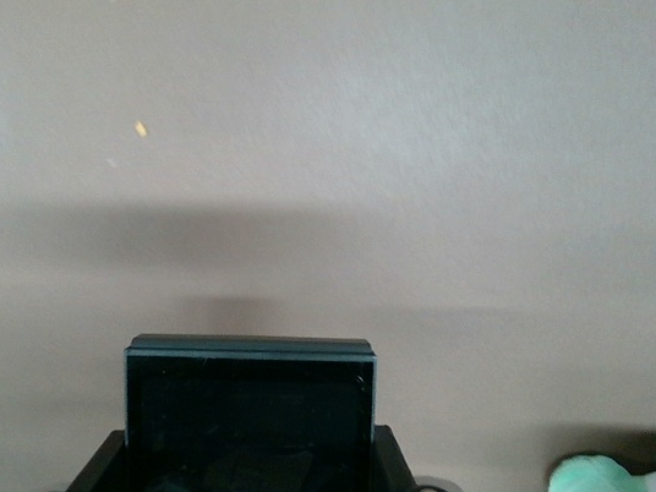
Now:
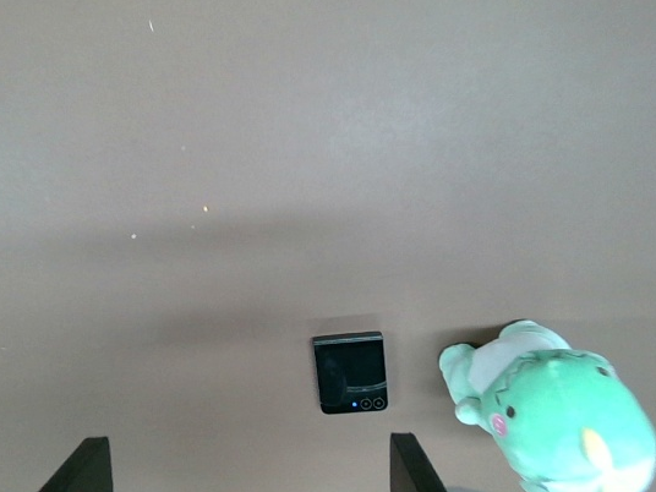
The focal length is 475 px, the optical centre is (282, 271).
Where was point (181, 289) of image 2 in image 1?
[72, 286]
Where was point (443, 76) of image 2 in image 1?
out of view
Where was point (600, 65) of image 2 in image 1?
out of view
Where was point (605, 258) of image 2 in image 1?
out of view
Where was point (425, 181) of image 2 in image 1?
[579, 135]
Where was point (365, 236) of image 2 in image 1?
[442, 230]
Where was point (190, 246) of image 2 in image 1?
[96, 205]
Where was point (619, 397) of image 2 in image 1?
out of view
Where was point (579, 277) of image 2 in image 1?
out of view
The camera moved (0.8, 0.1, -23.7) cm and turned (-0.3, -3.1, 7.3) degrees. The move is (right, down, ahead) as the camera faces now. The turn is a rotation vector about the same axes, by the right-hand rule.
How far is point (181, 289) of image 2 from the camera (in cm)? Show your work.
In image 1: (72, 286)
Lens distortion: small
Corrected for the turn = (72, 286) rotated by (0.3, 3.1, -7.3) degrees = (105, 308)
Parallax in x = 105 - 181 = -76 px
Pixels from centre = 105 - 282 = -177 px
Depth = (focal length * move right - pixels from centre * move ahead) / parallax = (475 * 0.8 - (-177) * (-23.7)) / (-76) = (380 - 4194.9) / (-76) = -3814.9 / (-76) = 50.2 cm
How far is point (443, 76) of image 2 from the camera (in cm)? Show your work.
In image 1: out of view, so can't triangulate
Estimated depth ≈ 43.2 cm
